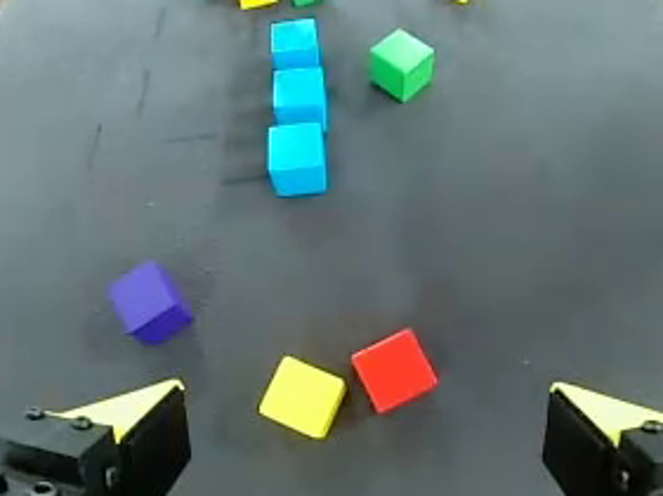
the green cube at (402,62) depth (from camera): 30.1 cm
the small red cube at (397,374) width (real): 3.0 cm
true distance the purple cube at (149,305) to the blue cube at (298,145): 11.9 cm
